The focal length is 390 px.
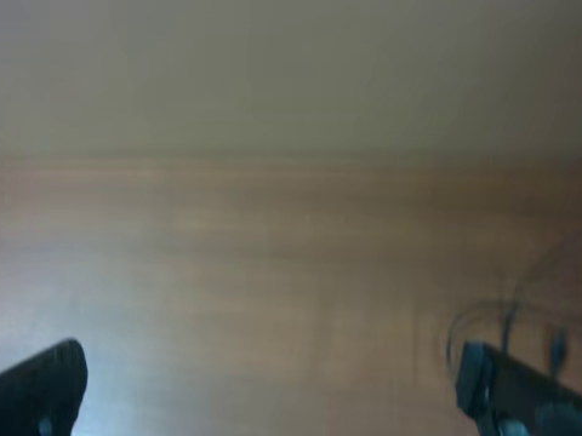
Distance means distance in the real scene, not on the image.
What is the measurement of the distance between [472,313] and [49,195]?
0.740 metres

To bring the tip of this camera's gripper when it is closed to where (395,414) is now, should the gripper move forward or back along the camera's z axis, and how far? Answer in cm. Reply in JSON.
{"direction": "forward", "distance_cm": 30.6}

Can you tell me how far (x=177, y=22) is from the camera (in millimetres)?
559

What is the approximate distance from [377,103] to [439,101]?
0.299 feet

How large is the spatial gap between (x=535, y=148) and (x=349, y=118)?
0.976ft

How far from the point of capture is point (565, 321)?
462 millimetres

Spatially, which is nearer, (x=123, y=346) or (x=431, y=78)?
(x=123, y=346)

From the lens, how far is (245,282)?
1.774ft

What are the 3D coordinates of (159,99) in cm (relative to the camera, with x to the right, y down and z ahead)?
(-22.0, -19.8, 65.0)

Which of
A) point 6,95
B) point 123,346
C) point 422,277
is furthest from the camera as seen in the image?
point 6,95

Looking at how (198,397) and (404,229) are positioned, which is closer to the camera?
(198,397)

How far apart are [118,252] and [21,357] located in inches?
7.37

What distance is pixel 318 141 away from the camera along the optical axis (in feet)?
2.203

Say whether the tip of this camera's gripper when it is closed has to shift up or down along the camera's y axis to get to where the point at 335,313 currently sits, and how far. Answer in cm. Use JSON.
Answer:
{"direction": "down", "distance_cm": 8.4}

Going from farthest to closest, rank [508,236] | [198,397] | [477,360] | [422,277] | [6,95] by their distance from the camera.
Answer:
[6,95], [508,236], [422,277], [198,397], [477,360]

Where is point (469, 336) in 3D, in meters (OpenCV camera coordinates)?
(0.206, 0.136, 0.458)

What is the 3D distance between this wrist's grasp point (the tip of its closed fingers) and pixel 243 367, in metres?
0.384

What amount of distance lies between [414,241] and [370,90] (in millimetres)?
236

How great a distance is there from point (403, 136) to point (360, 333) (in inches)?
13.31

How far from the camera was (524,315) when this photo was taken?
0.472 metres

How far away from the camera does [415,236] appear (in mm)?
578

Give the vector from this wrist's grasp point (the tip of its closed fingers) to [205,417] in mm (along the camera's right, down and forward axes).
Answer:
(-87, 176, 317)

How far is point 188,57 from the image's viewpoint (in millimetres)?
595

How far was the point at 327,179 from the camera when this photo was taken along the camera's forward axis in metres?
0.694

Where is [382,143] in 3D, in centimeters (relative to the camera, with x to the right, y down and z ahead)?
(15.2, -12.4, 65.9)

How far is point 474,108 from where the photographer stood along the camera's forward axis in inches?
23.62
